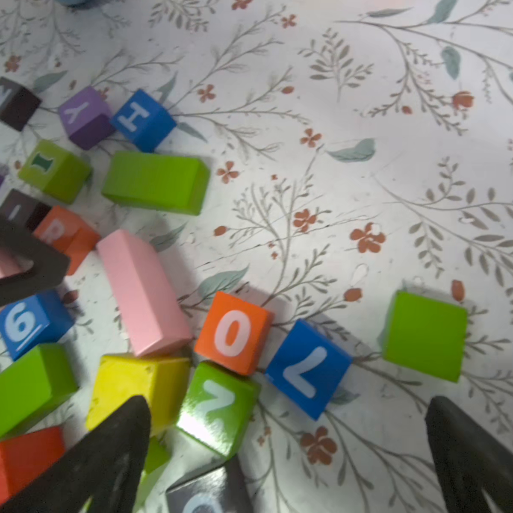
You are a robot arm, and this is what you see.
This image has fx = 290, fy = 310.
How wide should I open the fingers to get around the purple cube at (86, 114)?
3.2 cm
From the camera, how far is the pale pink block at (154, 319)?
13.2 cm
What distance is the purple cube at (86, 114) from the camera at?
19.6 cm
